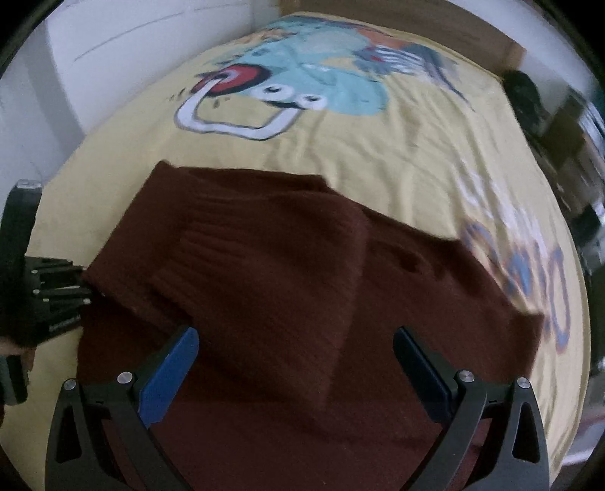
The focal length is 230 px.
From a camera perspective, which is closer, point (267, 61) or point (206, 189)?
point (206, 189)

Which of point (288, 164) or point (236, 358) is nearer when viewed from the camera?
point (236, 358)

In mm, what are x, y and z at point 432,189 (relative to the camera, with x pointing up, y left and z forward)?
(95, -187, 278)

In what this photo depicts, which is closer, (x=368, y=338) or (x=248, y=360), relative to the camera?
(x=248, y=360)

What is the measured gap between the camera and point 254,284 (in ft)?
0.535

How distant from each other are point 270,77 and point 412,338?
1.869 feet

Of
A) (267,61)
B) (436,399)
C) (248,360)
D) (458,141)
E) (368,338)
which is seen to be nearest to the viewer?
(436,399)

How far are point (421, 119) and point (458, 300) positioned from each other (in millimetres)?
390

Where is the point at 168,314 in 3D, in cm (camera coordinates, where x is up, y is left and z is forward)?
(-4.5, 10.3, 16.1)

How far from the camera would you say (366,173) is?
27.8cm

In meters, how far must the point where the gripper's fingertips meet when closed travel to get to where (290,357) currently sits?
0.034

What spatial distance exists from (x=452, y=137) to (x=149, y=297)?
563mm

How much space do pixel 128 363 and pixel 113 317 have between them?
0.163 feet

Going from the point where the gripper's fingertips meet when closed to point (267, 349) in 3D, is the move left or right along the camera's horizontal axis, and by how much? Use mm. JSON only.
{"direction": "left", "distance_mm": 21}

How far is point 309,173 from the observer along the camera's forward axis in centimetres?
27.2

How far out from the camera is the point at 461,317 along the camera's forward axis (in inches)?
7.46

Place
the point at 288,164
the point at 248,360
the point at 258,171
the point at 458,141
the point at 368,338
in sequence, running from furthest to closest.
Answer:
1. the point at 458,141
2. the point at 288,164
3. the point at 258,171
4. the point at 368,338
5. the point at 248,360

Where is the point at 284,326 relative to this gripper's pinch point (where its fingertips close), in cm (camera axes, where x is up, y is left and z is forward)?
(-1.0, 1.0, 2.3)

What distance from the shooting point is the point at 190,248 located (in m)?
0.180

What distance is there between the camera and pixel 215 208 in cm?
19.9

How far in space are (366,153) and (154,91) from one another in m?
0.589

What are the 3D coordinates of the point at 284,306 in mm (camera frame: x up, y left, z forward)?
(-33, 9, 158)

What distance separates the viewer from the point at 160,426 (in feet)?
0.450

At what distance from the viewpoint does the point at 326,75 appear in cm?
45.0

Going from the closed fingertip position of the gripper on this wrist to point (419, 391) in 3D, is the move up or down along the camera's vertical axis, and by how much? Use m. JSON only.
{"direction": "down", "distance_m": 0.018}

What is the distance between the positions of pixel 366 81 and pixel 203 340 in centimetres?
64.3

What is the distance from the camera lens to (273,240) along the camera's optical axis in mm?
182
